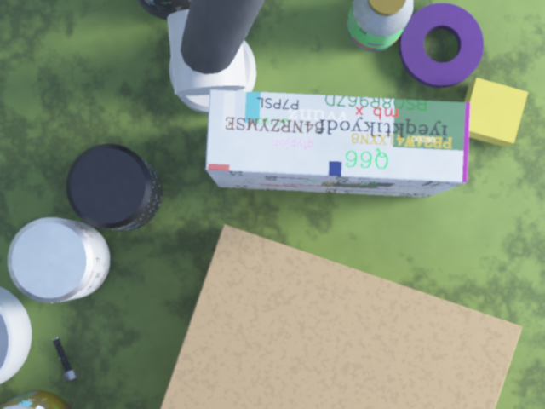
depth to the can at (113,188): 108.6cm.
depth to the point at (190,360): 111.4cm.
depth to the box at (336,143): 95.7cm.
